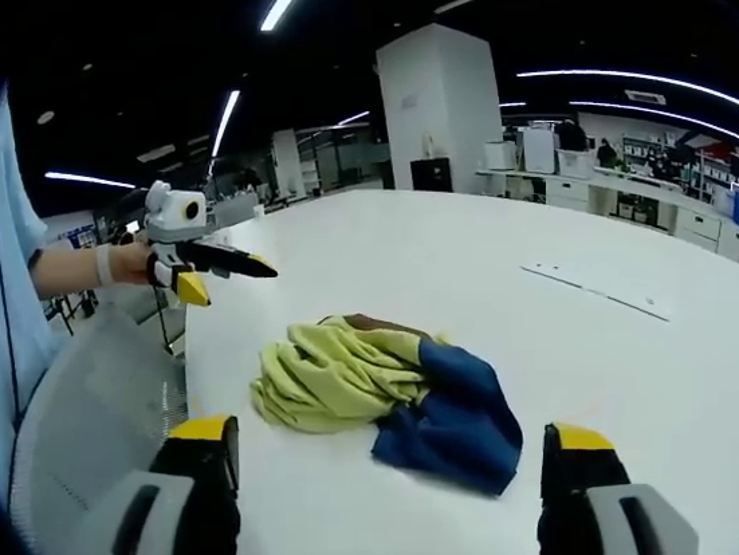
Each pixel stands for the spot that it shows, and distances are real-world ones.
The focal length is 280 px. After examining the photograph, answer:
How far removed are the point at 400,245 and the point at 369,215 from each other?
0.407m

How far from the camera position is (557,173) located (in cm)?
187.6

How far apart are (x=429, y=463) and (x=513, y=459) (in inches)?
2.37

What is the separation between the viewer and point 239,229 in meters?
1.338

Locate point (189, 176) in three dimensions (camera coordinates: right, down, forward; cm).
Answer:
(-377.5, -214.6, 480.2)

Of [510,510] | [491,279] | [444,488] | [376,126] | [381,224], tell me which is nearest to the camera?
[510,510]

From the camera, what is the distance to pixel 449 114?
2398 mm

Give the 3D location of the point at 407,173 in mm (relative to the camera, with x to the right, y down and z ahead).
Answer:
(422, -1205, 3107)

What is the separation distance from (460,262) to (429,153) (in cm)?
249.6

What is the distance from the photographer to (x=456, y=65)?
7.565 ft

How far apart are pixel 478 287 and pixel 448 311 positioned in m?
0.084

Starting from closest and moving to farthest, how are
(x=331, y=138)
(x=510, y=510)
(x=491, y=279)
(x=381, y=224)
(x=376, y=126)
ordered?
(x=510, y=510) → (x=491, y=279) → (x=381, y=224) → (x=376, y=126) → (x=331, y=138)

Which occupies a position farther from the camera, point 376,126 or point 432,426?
point 376,126

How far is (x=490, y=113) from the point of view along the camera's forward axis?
267.8 centimetres

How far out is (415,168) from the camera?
2.681m

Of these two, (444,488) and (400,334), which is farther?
(400,334)

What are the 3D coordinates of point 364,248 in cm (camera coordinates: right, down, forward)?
(-1.3, -7.0, 68.5)

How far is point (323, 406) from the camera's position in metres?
0.221

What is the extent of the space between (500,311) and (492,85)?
3552 mm

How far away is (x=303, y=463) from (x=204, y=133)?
20.378 ft

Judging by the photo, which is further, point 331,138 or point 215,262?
point 331,138

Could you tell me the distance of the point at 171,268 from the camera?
243 millimetres

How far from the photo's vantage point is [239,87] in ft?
10.411
